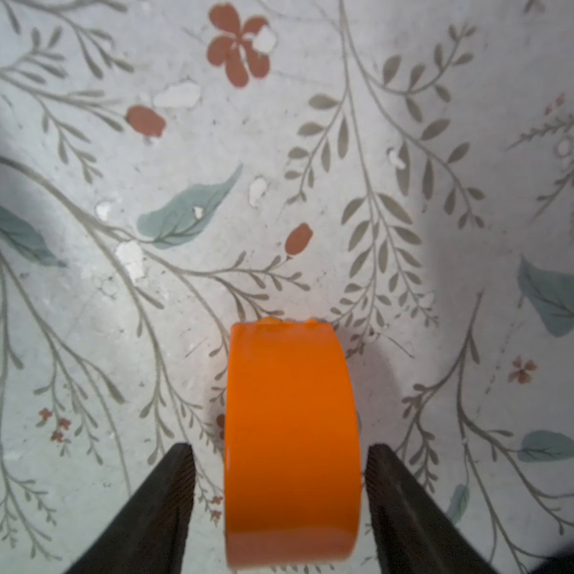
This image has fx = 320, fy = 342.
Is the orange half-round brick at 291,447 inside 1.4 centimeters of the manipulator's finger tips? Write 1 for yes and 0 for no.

0

